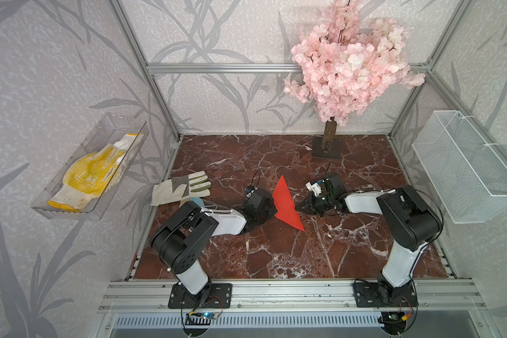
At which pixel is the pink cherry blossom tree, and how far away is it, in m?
(347, 66), 0.610 m
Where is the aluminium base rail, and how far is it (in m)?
(121, 296), 0.769 m
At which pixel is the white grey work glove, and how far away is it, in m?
(196, 185), 1.019 m
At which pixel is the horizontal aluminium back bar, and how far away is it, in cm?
(154, 69), 95.4 cm
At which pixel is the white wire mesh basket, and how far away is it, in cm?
(475, 187), 62.3 cm
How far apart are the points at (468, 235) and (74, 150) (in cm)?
129.5
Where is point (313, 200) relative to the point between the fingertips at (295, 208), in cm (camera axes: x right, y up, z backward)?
6.3, 4.8, 6.6
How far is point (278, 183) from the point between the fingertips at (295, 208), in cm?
15.5
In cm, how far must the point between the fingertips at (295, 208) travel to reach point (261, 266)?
24.8
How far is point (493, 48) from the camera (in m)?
0.71
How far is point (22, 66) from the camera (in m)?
0.51
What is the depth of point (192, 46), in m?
0.91
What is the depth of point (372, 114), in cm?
118.9
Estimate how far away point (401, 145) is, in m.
1.21
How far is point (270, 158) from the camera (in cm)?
113.7
